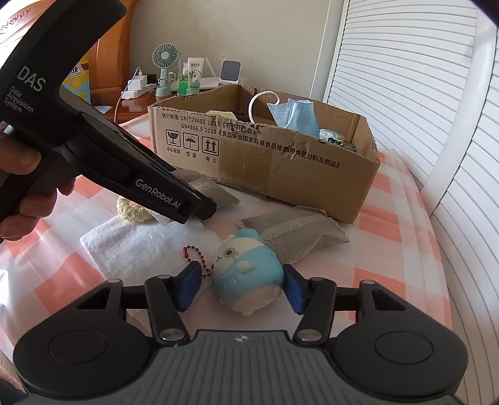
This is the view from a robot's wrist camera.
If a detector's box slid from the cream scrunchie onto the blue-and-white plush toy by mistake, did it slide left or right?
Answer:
right
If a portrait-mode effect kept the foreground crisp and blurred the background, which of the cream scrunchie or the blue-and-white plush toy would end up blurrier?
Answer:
the cream scrunchie
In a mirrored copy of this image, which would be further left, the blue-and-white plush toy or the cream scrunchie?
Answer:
the blue-and-white plush toy
